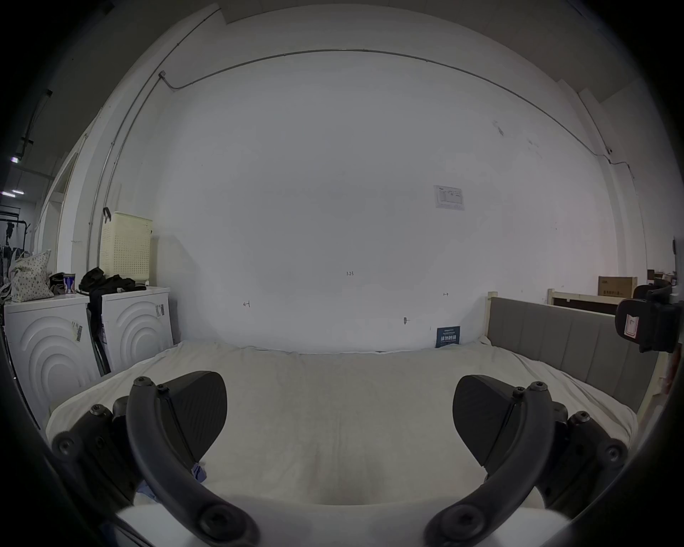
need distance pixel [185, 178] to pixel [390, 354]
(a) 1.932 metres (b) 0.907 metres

a

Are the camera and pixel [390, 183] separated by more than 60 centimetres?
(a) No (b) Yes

b

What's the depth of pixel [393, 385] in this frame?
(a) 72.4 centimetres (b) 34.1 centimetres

a

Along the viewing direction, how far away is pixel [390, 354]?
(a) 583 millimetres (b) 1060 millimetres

b

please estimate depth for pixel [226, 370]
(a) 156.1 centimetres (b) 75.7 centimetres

b

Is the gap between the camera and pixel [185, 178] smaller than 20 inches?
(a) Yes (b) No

b

